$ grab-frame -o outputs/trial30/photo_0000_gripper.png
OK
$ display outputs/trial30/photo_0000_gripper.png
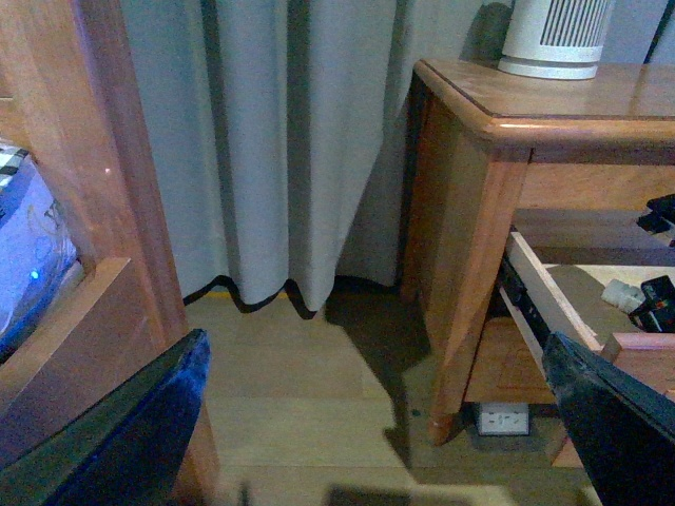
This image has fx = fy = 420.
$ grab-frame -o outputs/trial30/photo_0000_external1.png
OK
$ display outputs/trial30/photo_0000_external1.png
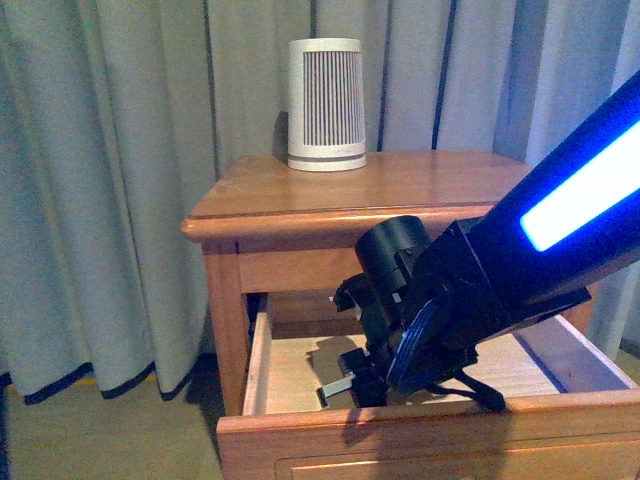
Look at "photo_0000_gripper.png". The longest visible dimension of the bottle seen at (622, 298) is 37 mm.
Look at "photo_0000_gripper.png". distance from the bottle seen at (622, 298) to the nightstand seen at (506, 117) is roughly 204 mm
